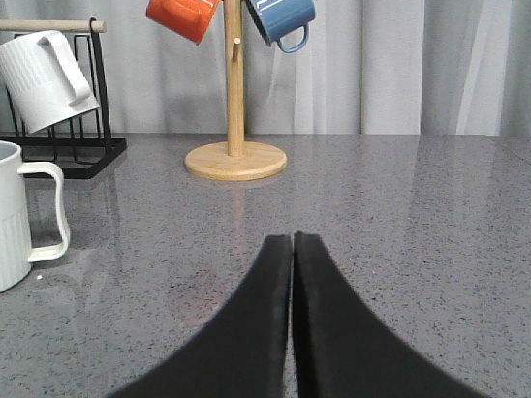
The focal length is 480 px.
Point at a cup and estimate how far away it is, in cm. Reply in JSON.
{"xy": [48, 88], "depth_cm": 53.4}
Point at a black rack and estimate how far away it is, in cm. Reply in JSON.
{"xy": [81, 151], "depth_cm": 65.3}
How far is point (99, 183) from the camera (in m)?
0.55
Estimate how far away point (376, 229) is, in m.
0.46
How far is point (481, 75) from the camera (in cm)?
75.3
